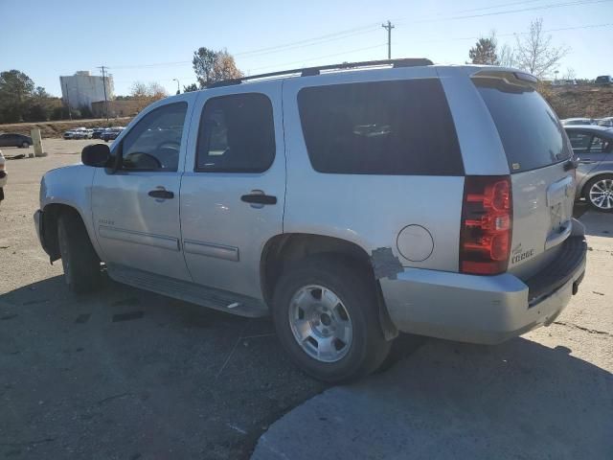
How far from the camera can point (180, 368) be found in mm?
3639

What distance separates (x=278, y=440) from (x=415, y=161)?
1716mm

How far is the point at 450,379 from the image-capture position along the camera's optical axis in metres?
3.39

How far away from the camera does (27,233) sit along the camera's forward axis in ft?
26.8

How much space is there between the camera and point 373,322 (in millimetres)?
3045

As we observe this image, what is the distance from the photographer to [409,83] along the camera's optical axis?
9.60 ft

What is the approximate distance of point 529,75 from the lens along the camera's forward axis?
343 cm

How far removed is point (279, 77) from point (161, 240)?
1.62 m

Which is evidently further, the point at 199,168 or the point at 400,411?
the point at 199,168

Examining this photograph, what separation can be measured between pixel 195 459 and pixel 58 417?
1008 mm

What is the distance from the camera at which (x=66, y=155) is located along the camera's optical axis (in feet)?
113

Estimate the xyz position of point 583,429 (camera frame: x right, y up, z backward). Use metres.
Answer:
(1.54, -1.11, -2.81)

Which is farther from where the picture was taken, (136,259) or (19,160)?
(19,160)

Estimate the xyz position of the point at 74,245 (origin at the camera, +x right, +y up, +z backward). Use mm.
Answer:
(-2344, -159, -5098)

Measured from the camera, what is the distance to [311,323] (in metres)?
3.43

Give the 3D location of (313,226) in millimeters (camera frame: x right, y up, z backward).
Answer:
(45, 21, -3139)

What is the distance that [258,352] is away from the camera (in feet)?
12.7

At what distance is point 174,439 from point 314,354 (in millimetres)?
1035

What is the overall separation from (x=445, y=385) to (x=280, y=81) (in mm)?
2330

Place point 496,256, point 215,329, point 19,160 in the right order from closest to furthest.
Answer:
point 496,256 < point 215,329 < point 19,160

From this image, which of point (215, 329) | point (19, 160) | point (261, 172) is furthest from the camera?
point (19, 160)

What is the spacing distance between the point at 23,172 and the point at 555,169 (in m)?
22.3

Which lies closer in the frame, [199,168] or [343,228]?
[343,228]
